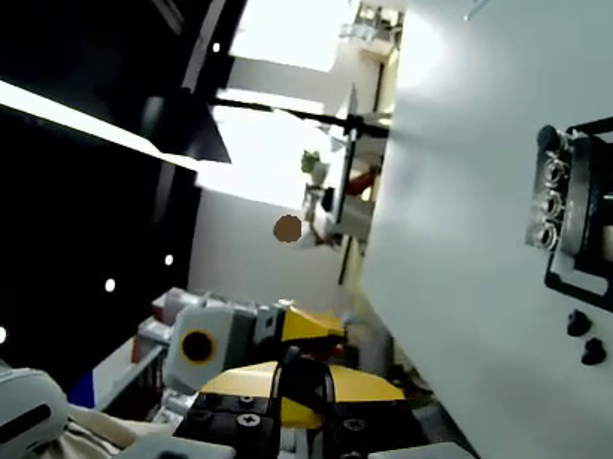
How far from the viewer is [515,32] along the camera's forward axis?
27.5 cm

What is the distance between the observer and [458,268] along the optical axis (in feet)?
1.240

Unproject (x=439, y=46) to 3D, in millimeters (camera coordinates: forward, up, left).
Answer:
(540, 377, -283)

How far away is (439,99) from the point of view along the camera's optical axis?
0.527 m

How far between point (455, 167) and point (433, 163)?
94mm

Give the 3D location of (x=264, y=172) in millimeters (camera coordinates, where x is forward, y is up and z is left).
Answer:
(4366, 804, 584)

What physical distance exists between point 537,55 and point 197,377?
1.479 feet

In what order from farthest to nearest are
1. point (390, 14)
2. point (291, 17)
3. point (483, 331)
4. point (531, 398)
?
1. point (291, 17)
2. point (390, 14)
3. point (483, 331)
4. point (531, 398)

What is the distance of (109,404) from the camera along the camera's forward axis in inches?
47.31

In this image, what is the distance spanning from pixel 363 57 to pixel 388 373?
4.261 m

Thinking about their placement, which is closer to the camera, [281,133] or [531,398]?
[531,398]

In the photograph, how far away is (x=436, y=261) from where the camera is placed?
44.8 cm

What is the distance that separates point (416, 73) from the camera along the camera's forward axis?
68.1 centimetres

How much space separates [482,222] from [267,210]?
4239mm

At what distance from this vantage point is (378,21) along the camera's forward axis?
11.953 ft

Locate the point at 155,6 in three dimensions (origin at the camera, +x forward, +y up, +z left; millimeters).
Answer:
(2479, 2377, 1601)

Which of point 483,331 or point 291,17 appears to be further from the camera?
point 291,17

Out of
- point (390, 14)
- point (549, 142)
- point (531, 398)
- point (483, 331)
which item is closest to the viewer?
point (549, 142)

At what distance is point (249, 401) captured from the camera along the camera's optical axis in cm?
7.7

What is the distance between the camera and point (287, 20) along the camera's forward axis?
3.948m

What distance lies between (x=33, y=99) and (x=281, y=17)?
159.09 inches

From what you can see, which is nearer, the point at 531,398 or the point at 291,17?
the point at 531,398

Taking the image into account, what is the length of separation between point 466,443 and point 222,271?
4.664m
